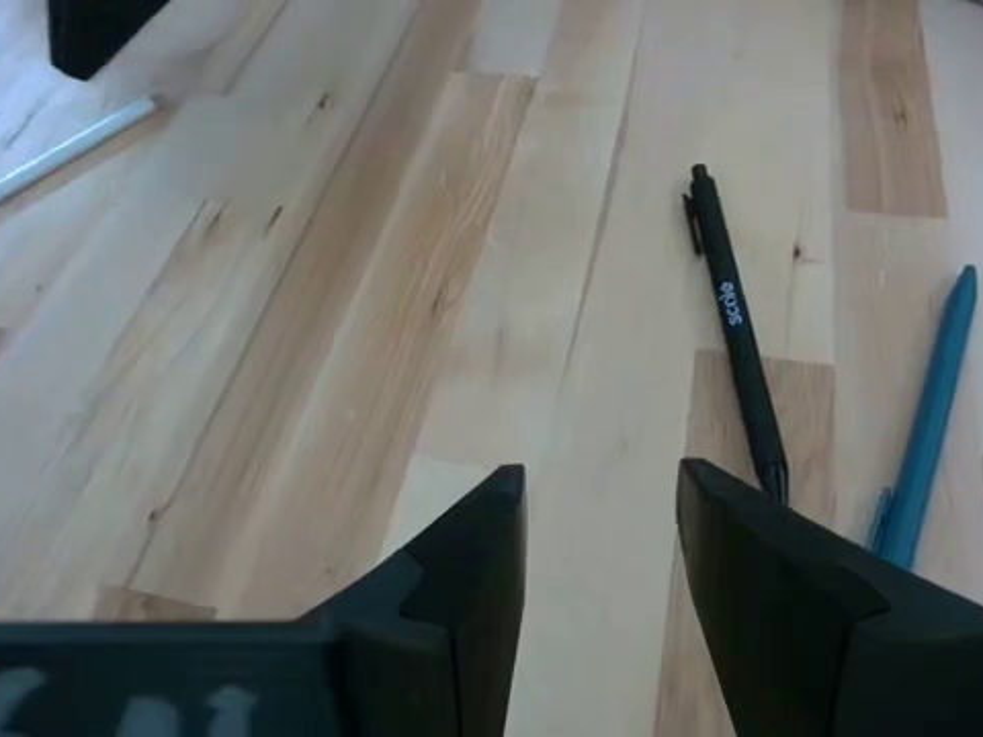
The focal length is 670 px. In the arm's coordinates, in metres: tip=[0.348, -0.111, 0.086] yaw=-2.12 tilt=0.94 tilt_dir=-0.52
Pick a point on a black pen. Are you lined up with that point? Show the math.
Black pen: pixel (705, 215)
Spot straight below the gripper: (590, 630)
Error right in the picture ≈ 0.052 m
Error up in the picture ≈ 0.151 m
Picture right, in the arm's axes = (cos(yaw), sin(yaw)) = (cos(-2.12), sin(-2.12)) = (-0.522, -0.853)
Picture up, in the arm's axes = (-sin(yaw), cos(yaw)) = (0.853, -0.522)
Move = error right × picture right + error up × picture up = 0.052 × (-0.522, -0.853) + 0.151 × (0.853, -0.522) = (0.102, -0.123) m
Target = tip + move = (0.348, -0.111) + (0.102, -0.123) = (0.450, -0.234) m
Distance to move = √(0.102² + (-0.123)²) = 0.160 m
Lined up (within 0.02 m)? 0.160 ≥ 0.02, so no
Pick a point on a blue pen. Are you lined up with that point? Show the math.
Blue pen: pixel (902, 508)
Spot straight below the gripper: (590, 630)
Error right in the picture ≈ 0.093 m
Error up in the picture ≈ 0.031 m
Picture right, in the arm's axes = (cos(yaw), sin(yaw)) = (cos(-2.12), sin(-2.12)) = (-0.522, -0.853)
Picture up, in the arm's axes = (-sin(yaw), cos(yaw)) = (0.853, -0.522)
Move = error right × picture right + error up × picture up = 0.093 × (-0.522, -0.853) + 0.031 × (0.853, -0.522) = (-0.022, -0.096) m
Target = tip + move = (0.348, -0.111) + (-0.022, -0.096) = (0.326, -0.207) m
Distance to move = √((-0.022)² + (-0.096)²) = 0.098 m
Lined up (within 0.02 m)? 0.098 ≥ 0.02, so no
